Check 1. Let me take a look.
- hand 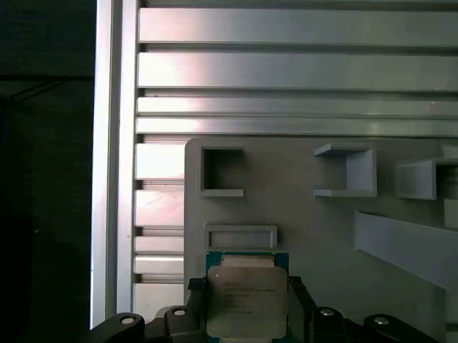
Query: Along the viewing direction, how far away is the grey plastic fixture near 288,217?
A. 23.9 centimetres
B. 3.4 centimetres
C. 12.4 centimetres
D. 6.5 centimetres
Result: A
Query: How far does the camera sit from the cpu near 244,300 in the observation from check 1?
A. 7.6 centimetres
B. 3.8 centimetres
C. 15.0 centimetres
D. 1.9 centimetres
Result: C
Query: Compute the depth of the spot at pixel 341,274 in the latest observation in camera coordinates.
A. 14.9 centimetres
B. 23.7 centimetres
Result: B
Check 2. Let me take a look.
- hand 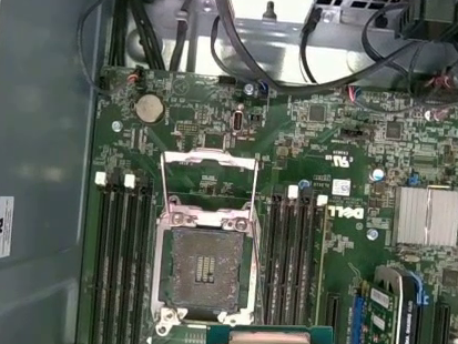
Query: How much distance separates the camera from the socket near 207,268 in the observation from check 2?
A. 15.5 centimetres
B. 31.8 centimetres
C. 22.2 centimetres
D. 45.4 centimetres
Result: B
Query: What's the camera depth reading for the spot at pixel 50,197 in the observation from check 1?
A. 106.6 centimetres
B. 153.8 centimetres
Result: A
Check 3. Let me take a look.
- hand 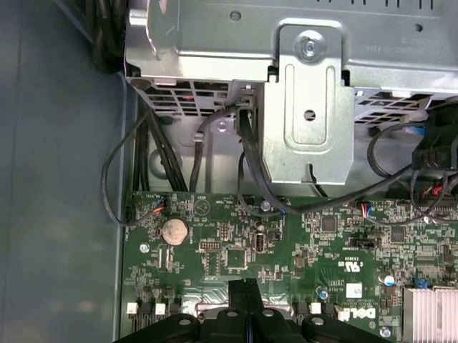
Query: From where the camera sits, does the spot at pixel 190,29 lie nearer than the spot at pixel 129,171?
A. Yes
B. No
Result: A
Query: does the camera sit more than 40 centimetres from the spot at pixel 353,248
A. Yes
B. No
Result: B
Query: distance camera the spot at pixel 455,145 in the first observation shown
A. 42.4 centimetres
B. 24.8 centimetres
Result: B
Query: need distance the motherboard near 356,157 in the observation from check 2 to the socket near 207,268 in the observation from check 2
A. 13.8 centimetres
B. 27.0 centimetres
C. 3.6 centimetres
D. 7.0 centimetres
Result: A
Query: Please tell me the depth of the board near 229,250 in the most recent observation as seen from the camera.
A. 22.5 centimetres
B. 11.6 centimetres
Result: A
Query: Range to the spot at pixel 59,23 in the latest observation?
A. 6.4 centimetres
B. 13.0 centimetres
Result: B
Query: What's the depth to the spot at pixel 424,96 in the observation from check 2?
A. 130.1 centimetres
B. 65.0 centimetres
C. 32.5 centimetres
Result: C
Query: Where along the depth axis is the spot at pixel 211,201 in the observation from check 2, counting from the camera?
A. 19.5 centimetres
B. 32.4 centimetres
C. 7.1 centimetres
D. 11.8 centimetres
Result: B
